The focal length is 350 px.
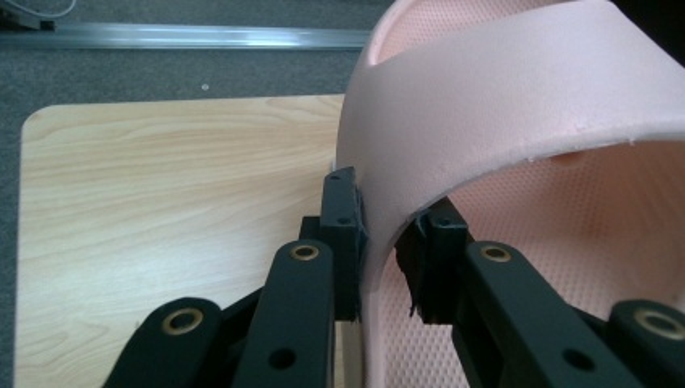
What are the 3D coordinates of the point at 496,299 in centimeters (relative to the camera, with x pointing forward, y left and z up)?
(6.1, -2.7, -1.8)

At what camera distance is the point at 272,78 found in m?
1.143

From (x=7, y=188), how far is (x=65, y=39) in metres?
0.461

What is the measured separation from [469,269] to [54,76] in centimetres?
124.4

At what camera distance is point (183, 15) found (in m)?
1.133

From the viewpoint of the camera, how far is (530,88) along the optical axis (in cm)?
7.7

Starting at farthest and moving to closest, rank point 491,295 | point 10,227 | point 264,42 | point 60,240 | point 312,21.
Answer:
1. point 312,21
2. point 264,42
3. point 10,227
4. point 60,240
5. point 491,295

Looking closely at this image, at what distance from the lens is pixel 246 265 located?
11.98 inches

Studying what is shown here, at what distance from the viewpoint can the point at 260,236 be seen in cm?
31.6

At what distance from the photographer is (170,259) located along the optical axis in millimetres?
289

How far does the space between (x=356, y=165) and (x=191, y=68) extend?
3.738 ft

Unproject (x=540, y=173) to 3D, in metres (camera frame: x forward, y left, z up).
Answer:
(0.166, -0.094, 0.010)

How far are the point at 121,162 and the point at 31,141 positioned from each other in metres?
0.070

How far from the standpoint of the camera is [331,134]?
14.79 inches

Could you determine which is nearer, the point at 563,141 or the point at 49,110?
the point at 563,141

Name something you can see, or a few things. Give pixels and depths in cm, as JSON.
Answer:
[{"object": "pink slipper", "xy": [501, 104], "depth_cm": 7.8}]

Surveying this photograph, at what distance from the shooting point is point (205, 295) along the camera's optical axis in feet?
0.941

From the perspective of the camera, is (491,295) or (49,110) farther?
(49,110)
